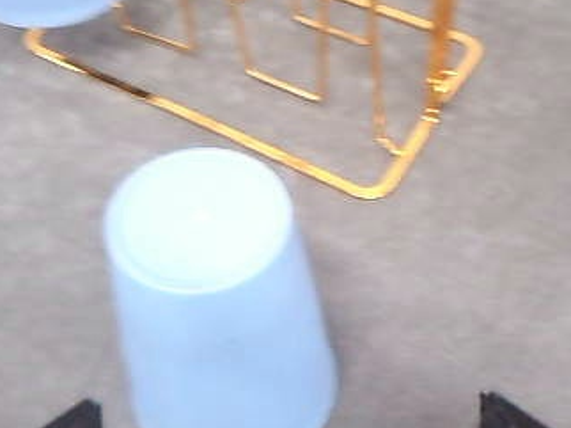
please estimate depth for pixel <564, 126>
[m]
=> 0.404 m
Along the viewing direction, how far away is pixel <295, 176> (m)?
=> 0.392 m
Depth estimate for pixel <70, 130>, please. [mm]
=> 418 mm
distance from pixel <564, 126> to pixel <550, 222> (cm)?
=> 6.2 cm
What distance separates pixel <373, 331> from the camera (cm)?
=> 33.8 cm
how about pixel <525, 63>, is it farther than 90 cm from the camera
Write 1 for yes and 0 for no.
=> 0
